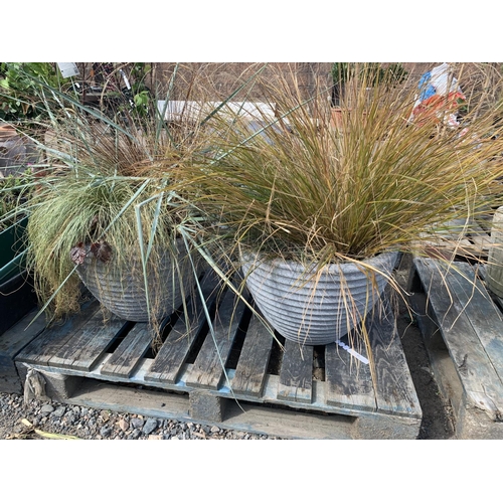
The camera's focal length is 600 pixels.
Query: is the camera less than 3 feet away from the wooden pallet at (242,383)
Result: no
Query: How far away from the viewer does the potted plant at (118,208) sit? I need it in feet. Roughly is fine. Reply in plain English.
Result: The z-distance from the camera to the potted plant at (118,208) is 5 feet.
Query: Tell me how far into the scene the wooden plank at (391,366) sits, measured from the camera. I need it in feet. Roughly is fine. Reply in plain English.
Result: The camera sees the wooden plank at (391,366) at a depth of 5 feet.
Query: Find the distance between the pallet slat at (184,335) and the camera. I need it in feet. Roughly is fine. Reply in plain English.
Result: Judging by eye, the pallet slat at (184,335) is 6 feet from the camera.
Query: From this vantage point, how far off is the grey ribbed planter at (320,300)? I need it in feet. Roughly is fine. Reply in plain English.
Result: From the lens, the grey ribbed planter at (320,300) is about 5 feet away.
